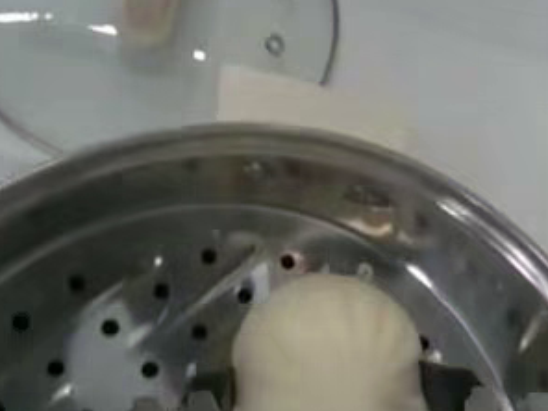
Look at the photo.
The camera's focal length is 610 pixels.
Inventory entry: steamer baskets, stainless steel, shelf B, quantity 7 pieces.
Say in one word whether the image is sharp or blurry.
Blurry
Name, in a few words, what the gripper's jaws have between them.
A pale bun
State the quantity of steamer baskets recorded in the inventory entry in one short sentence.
The recorded quantity is 7 pieces.
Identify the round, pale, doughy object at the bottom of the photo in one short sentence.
It is a bun that looks like a baozi.
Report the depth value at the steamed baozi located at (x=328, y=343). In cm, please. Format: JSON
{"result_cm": 22.3}
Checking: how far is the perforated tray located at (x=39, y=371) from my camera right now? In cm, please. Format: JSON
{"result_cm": 23.4}
